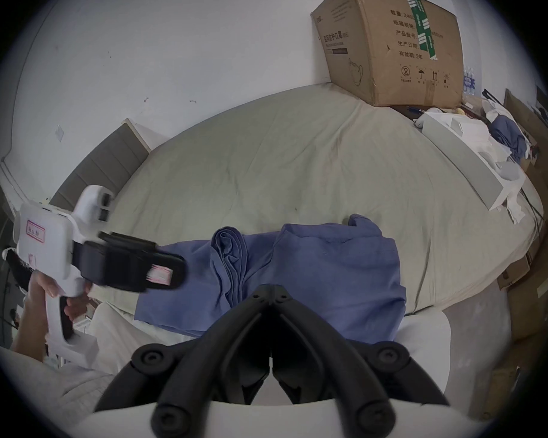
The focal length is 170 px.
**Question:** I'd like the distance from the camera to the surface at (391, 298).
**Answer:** 4.9 inches from the camera.

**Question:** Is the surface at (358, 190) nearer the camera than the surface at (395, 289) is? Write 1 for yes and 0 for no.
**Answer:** 0

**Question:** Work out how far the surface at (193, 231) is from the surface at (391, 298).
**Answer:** Looks like 13.4 inches.

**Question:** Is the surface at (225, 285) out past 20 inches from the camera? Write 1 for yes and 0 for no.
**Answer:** 0

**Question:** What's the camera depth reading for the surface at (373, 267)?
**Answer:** Maybe 5.8 inches.

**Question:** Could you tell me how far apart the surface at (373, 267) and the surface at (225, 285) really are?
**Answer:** Estimated: 6.9 inches.

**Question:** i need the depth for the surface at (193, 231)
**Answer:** Maybe 12.7 inches.

